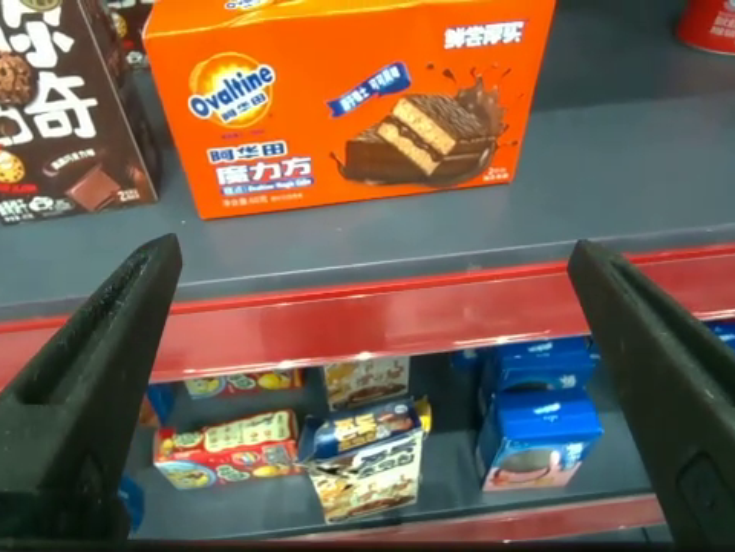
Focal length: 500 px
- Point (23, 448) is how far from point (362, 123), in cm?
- Just about 20.9 cm.
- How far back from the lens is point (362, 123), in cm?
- 24.6 cm from the camera.
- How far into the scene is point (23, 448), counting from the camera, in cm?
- Close to 6.7 cm.
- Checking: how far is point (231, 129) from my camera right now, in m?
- Maybe 0.235 m.
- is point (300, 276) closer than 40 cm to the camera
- yes
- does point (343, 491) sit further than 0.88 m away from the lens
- no
